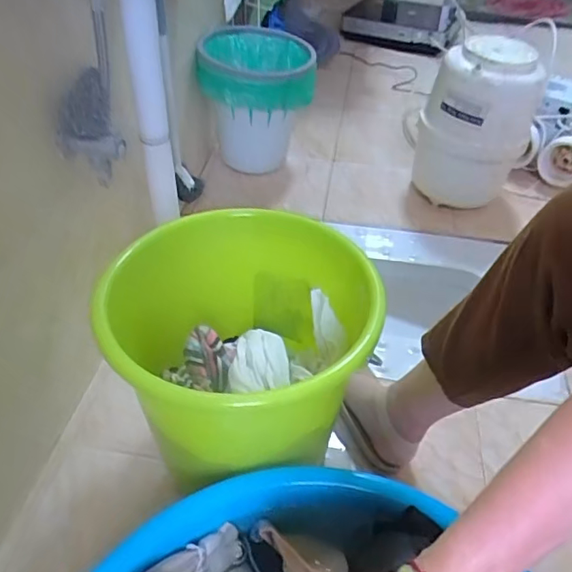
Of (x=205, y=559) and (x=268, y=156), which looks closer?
(x=205, y=559)

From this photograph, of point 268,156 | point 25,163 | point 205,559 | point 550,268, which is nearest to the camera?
point 550,268

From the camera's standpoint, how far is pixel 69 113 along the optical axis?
26.25 inches

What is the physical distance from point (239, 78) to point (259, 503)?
850 mm

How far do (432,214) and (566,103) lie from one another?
416mm

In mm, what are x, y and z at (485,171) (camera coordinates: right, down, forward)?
(438, -251, 1169)

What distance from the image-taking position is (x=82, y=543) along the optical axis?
0.67 meters

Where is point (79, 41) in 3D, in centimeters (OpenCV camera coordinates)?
(-25.6, -30.3, 66.2)

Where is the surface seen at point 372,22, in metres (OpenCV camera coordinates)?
(0.357, -1.082, 2.195)

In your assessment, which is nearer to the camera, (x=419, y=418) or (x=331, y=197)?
(x=419, y=418)

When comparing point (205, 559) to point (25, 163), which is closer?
point (205, 559)

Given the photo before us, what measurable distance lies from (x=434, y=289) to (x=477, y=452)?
427mm

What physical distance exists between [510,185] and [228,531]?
1094 millimetres

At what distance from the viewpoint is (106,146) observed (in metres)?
0.70

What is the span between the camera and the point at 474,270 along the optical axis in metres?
1.13

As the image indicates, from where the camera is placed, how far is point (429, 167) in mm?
1208

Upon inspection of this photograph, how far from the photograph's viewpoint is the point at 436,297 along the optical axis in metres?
1.15

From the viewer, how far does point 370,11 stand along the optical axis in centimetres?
216.1

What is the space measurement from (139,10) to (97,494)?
0.66 metres

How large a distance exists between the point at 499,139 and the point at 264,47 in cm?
57.4

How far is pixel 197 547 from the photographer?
1.759 ft

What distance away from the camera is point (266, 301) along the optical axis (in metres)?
0.79

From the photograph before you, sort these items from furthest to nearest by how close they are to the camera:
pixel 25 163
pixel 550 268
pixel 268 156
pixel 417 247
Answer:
pixel 268 156
pixel 417 247
pixel 25 163
pixel 550 268
